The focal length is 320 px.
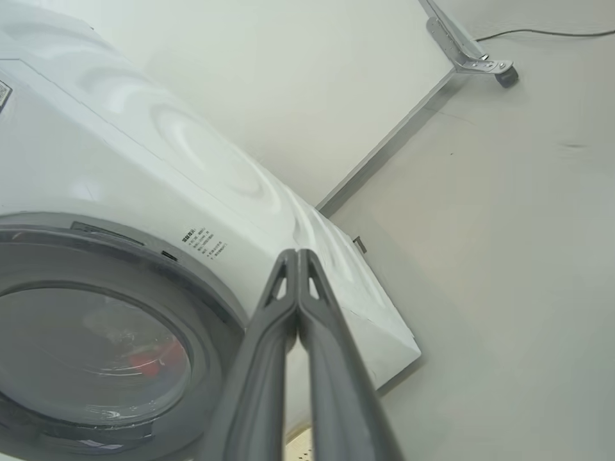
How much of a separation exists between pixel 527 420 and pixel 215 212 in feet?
1.523

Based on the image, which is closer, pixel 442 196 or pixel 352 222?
pixel 442 196

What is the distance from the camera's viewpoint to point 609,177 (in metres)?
0.512

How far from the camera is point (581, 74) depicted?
68.5 cm

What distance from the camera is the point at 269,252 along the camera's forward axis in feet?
1.277

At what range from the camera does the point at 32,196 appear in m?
0.307

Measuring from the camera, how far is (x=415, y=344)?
0.547 metres

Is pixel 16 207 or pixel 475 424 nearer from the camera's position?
pixel 16 207

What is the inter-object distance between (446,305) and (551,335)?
171 millimetres

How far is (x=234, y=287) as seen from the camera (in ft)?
1.296

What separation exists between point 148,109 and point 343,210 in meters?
0.768

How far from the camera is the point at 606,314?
40.2cm

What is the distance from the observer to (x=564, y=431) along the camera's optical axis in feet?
1.163

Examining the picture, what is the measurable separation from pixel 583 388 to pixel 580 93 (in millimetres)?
579

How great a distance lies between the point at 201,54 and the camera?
0.820m

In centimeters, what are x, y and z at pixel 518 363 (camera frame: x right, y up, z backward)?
(29.3, -18.6, -43.8)

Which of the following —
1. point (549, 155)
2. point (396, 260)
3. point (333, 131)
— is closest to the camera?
point (549, 155)

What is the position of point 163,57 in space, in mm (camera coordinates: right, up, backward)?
(-368, 442, -802)

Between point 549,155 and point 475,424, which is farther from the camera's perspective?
point 549,155

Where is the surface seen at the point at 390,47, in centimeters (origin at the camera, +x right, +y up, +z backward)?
(22.0, 49.4, -90.0)

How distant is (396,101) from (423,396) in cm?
79.8

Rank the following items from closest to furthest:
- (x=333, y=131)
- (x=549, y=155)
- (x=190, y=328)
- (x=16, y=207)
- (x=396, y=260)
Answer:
(x=16, y=207)
(x=190, y=328)
(x=549, y=155)
(x=396, y=260)
(x=333, y=131)
